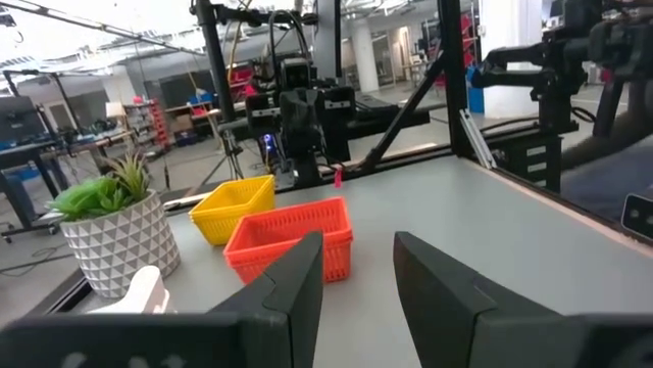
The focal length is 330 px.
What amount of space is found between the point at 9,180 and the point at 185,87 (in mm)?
2150

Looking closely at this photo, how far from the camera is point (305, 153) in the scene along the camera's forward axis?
2.627 ft

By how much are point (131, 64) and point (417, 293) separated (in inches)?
202.38

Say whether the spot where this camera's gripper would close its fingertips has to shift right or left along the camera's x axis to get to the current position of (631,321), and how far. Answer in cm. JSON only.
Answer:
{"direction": "right", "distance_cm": 2.2}

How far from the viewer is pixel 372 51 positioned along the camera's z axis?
3940 mm

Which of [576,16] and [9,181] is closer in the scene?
[576,16]

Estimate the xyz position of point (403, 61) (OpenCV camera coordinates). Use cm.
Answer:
(90.7, -152.8, 402.8)

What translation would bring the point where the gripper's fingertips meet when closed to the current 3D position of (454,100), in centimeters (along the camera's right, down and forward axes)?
(26.9, -21.1, 62.3)

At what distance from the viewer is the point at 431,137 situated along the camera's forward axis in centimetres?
89.3

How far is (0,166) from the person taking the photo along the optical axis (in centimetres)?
302.8

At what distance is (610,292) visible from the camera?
0.308 metres

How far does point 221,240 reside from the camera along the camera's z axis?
616 mm

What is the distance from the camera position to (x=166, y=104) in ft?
14.479

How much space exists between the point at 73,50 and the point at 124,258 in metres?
4.706

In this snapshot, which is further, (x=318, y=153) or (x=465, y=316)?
(x=318, y=153)

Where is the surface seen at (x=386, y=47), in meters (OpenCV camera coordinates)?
(0.683, -1.674, 3.957)

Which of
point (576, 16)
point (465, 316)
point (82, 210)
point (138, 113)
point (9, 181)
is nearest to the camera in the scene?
point (465, 316)

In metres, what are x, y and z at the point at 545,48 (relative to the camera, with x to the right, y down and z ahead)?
(0.499, -0.319, 0.754)

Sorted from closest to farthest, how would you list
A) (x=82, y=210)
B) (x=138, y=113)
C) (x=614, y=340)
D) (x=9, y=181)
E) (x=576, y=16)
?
1. (x=614, y=340)
2. (x=82, y=210)
3. (x=576, y=16)
4. (x=9, y=181)
5. (x=138, y=113)

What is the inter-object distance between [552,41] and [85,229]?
0.993 meters

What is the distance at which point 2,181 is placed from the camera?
10.075ft

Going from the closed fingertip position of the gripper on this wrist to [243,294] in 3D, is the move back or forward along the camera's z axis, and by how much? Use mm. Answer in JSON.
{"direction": "back", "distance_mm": 45}

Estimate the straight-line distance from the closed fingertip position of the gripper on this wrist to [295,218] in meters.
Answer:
0.418

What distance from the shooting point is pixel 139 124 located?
166.40 inches

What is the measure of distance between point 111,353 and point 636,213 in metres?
0.504

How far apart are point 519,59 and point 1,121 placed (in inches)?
166.42

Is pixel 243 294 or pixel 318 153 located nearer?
pixel 243 294
